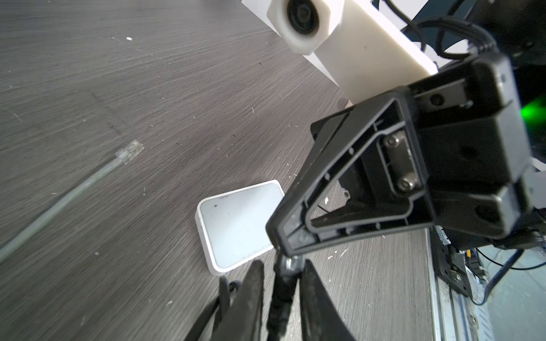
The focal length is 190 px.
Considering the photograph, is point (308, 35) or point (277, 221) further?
point (308, 35)

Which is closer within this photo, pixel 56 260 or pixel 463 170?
pixel 463 170

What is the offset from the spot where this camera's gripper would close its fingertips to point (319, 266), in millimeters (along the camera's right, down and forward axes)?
(51, 70, 145)

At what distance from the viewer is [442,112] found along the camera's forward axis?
88mm

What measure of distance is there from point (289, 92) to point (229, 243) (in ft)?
1.098

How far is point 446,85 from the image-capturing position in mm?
83

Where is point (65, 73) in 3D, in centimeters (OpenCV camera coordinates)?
(-25.1, -9.8, 22.3)

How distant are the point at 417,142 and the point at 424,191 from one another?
0.022m

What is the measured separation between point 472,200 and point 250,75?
0.385m

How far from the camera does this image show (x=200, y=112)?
0.282 meters

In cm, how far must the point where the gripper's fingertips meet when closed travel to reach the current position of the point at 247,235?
10.9

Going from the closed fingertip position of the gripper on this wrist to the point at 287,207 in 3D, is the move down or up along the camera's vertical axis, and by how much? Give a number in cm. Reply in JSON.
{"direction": "up", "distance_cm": 3.3}

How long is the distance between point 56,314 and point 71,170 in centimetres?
10.9

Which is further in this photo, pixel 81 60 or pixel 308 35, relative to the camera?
pixel 81 60

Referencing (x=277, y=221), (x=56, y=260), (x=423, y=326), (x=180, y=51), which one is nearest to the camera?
(x=277, y=221)

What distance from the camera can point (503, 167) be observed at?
76 mm

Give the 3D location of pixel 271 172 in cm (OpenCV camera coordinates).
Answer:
(-1.2, 1.4, 28.3)

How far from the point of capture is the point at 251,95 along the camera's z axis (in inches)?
14.07

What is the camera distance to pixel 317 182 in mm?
82

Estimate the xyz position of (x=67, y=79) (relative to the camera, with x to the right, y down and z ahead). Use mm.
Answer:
(-245, -89, 219)

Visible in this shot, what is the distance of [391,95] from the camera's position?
8.7 centimetres

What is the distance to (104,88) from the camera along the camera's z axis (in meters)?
0.234

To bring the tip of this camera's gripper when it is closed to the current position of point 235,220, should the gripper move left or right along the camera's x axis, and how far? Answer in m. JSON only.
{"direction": "left", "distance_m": 0.045}

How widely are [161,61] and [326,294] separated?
1.192ft

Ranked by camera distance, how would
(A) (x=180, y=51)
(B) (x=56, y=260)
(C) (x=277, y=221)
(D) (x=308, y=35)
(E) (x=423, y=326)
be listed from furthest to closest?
(A) (x=180, y=51)
(E) (x=423, y=326)
(B) (x=56, y=260)
(D) (x=308, y=35)
(C) (x=277, y=221)

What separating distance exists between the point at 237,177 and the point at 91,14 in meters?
0.322

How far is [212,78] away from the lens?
333 millimetres
